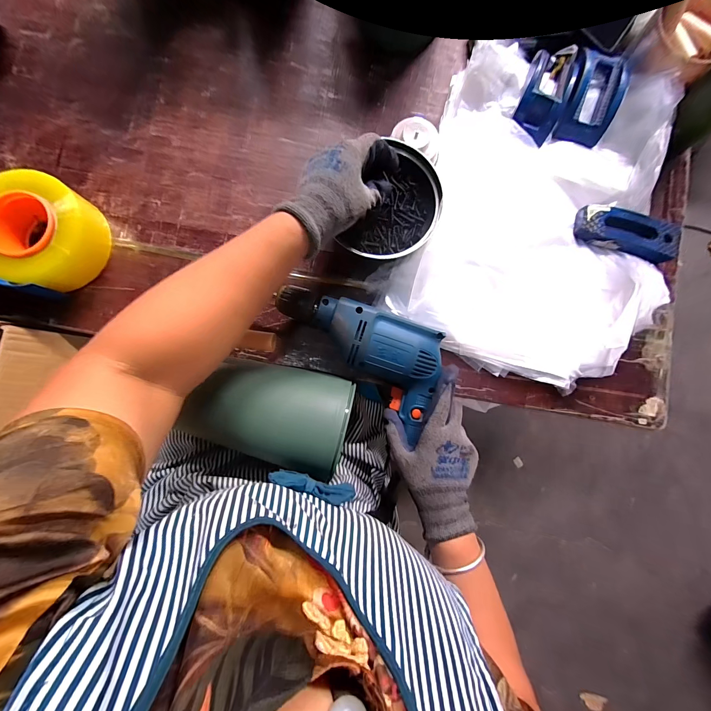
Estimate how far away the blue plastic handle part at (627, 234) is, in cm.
43.6
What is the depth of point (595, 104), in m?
0.42
